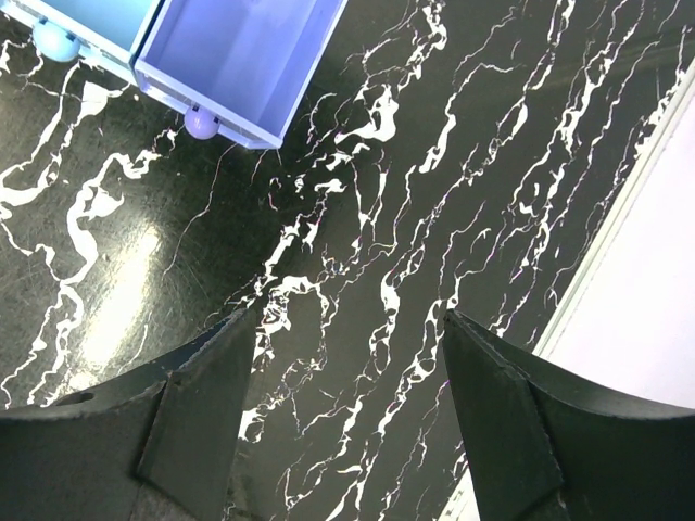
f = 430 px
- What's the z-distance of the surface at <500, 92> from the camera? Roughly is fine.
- Looking through the camera, the surface at <500, 92> is about 35 cm away.
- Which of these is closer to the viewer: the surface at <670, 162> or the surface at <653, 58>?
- Between the surface at <670, 162> and the surface at <653, 58>, the lens is nearest to the surface at <653, 58>.
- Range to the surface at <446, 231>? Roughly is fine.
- The distance between the lens and the surface at <446, 231> is 36 cm.
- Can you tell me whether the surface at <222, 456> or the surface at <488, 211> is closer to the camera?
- The nearer to the camera, of the surface at <222, 456> and the surface at <488, 211>, is the surface at <222, 456>.
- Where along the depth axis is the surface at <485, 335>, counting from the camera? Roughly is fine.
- The surface at <485, 335> has a depth from the camera of 12 cm.
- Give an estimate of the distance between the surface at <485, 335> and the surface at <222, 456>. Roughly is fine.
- As the crow flies, the surface at <485, 335> to the surface at <222, 456> is 8 cm.
